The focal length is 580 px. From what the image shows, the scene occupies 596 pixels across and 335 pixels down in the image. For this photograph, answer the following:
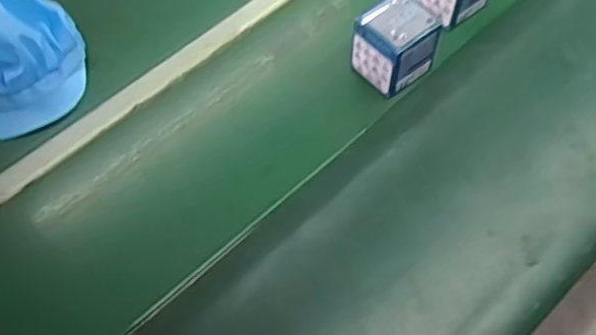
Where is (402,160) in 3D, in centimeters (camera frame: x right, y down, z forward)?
(13.2, -0.8, 74.2)

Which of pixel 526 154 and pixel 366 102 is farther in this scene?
pixel 366 102

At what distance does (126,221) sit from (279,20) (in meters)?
0.397

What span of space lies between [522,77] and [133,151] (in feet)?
1.781

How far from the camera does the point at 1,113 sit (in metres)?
0.854

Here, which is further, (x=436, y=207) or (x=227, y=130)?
(x=227, y=130)

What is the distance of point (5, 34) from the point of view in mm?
787

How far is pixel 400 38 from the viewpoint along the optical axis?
75.5cm

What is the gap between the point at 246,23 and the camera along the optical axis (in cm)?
92.4

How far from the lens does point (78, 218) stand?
755 millimetres

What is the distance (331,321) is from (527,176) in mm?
309

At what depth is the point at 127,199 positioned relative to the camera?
776 millimetres

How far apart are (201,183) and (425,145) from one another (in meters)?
0.305

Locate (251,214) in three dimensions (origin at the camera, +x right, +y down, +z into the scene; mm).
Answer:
(-64, 65, 791)

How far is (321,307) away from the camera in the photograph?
0.661 meters

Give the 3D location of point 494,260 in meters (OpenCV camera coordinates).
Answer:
(0.230, 0.109, 0.688)

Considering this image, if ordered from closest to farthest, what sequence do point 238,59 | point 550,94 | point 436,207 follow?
point 436,207 < point 550,94 < point 238,59

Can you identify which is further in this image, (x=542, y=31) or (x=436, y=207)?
(x=542, y=31)

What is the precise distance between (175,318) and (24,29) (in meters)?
0.478

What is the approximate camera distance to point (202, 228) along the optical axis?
0.782 metres

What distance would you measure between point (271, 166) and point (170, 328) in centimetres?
27.0

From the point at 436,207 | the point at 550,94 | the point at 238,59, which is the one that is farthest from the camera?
the point at 238,59

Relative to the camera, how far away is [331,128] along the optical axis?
0.812m
